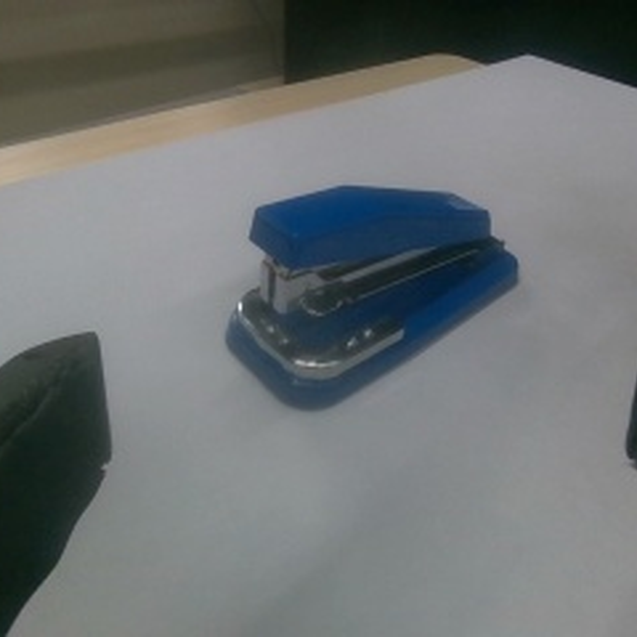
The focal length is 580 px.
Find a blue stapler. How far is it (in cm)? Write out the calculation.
Pixel: (386, 261)
Edges: (233, 346), (464, 200)
Size in pixels = √((464 - 233)² + (346 - 200)²) = 273 px
True size ≈ 11.3 cm
Distance = focal length × true size / size in pixels = 580 × 11.3 / 273 = 24.0 cm
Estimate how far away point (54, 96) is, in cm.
136.5
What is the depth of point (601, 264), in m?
0.281
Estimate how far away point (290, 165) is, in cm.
34.7
